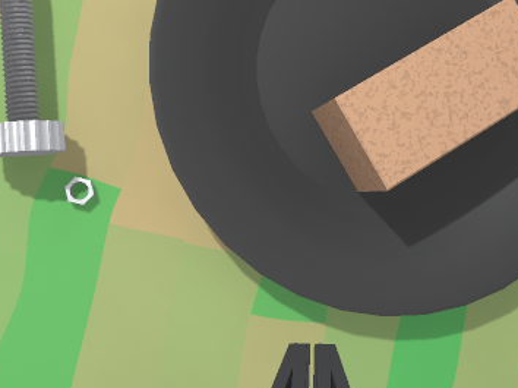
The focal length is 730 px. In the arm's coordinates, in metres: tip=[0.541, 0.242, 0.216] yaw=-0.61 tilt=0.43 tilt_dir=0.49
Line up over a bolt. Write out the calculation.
Bolt: pixel (19, 78)
Going straight down, the gripper lands at: (228, 266)
Gap right in the image ≈ -0.080 m
Gap up in the image ≈ 0.069 m
Image right, in the arm's axes = (cos(yaw), sin(yaw)) = (cos(-0.61), sin(-0.61)) = (0.820, -0.573)
Image up, in the arm's axes = (-sin(yaw), cos(yaw)) = (0.573, 0.820)
Move = gap right × image right + gap up × image up = -0.080 × (0.820, -0.573) + 0.069 × (0.573, 0.820) = (-0.026, 0.102) m
Goal = tip + move = (0.541, 0.242) + (-0.026, 0.102) = (0.515, 0.344) m
Length of the move = √((-0.026)² + 0.102²) = 0.105 m
Lined up already (within 0.02 m)? 0.105 ≥ 0.02, so no
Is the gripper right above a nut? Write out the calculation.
Nut: pixel (69, 191)
Going straight down, the gripper lands at: (228, 266)
Gap right in the image ≈ -0.062 m
Gap up in the image ≈ 0.028 m
Image right, in the arm's axes = (cos(yaw), sin(yaw)) = (cos(-0.61), sin(-0.61)) = (0.820, -0.573)
Image up, in the arm's axes = (-sin(yaw), cos(yaw)) = (0.573, 0.820)
Move = gap right × image right + gap up × image up = -0.062 × (0.820, -0.573) + 0.028 × (0.573, 0.820) = (-0.035, 0.058) m
Goal = tip + move = (0.541, 0.242) + (-0.035, 0.058) = (0.506, 0.300) m
Length of the move = √((-0.035)² + 0.058²) = 0.068 m
Lined up (within 0.02 m)? 0.068 ≥ 0.02, so no
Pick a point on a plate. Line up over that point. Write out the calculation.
Plate: pixel (337, 15)
Going straight down, the gripper lands at: (228, 266)
Gap right in the image ≈ 0.042 m
Gap up in the image ≈ 0.105 m
Image right, in the arm's axes = (cos(yaw), sin(yaw)) = (cos(-0.61), sin(-0.61)) = (0.820, -0.573)
Image up, in the arm's axes = (-sin(yaw), cos(yaw)) = (0.573, 0.820)
Move = gap right × image right + gap up × image up = 0.042 × (0.820, -0.573) + 0.105 × (0.573, 0.820) = (0.095, 0.062) m
Goal = tip + move = (0.541, 0.242) + (0.095, 0.062) = (0.636, 0.304) m
Length of the move = √(0.095² + 0.062²) = 0.113 m
Lined up already (within 0.02 m)? 0.113 ≥ 0.02, so no
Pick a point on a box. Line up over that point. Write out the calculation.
Box: pixel (436, 98)
Going straight down, the gripper lands at: (228, 266)
Gap right in the image ≈ 0.070 m
Gap up in the image ≈ 0.065 m
Image right, in the arm's axes = (cos(yaw), sin(yaw)) = (cos(-0.61), sin(-0.61)) = (0.820, -0.573)
Image up, in the arm's axes = (-sin(yaw), cos(yaw)) = (0.573, 0.820)
Move = gap right × image right + gap up × image up = 0.070 × (0.820, -0.573) + 0.065 × (0.573, 0.820) = (0.095, 0.013) m
Goal = tip + move = (0.541, 0.242) + (0.095, 0.013) = (0.636, 0.255) m
Length of the move = √(0.095² + 0.013²) = 0.096 m
Lined up already (within 0.02 m)? 0.096 ≥ 0.02, so no
